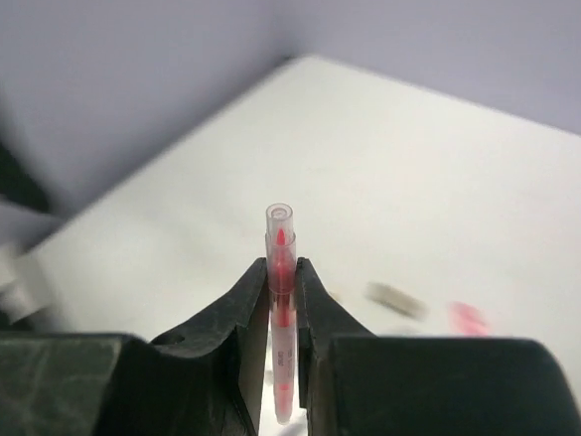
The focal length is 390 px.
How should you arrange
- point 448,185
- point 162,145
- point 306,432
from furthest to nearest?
point 162,145
point 448,185
point 306,432

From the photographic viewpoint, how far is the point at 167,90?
2.496 feet

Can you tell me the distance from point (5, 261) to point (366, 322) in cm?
60.1

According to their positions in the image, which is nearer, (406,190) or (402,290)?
(402,290)

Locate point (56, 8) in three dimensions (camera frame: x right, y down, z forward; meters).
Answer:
(-0.350, -0.313, 0.582)

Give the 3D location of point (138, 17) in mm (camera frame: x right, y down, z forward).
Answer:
(-259, -343, 665)

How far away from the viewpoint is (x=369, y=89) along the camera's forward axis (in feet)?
2.47

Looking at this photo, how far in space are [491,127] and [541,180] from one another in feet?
0.43

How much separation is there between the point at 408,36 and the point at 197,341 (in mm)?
741

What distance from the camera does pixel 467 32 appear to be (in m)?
0.60

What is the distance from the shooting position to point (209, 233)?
1.976 ft

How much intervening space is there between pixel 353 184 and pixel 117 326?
39.4cm

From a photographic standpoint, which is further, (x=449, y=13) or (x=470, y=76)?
(x=470, y=76)

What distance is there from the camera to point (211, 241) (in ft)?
1.94

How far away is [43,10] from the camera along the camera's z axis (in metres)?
0.57

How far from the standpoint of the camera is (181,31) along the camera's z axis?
28.58 inches

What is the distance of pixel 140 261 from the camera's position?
1.959 feet

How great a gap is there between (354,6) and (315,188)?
381 millimetres

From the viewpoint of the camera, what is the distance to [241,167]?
686mm

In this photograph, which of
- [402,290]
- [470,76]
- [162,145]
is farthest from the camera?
[162,145]

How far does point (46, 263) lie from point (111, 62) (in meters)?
0.36

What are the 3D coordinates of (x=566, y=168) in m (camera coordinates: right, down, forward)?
(0.388, -0.070, 0.535)
